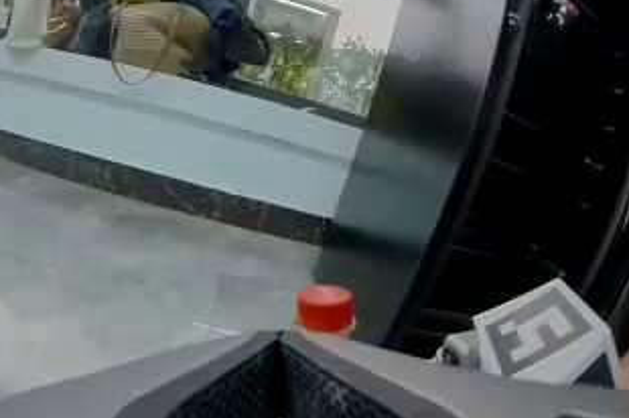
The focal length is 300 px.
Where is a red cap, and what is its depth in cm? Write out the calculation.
Pixel: (325, 309)
Endpoints: (297, 309), (354, 309)
Size in the image = 354 - 297 = 57 px
True size ≈ 3.1 cm
Distance = focal length * true size / size in the image = 300 * 3.1 / 57 = 16.3 cm
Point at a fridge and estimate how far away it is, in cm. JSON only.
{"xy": [538, 138], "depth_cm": 38.1}
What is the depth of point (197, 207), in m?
0.904
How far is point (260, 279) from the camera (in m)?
0.682
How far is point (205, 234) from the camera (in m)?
0.817
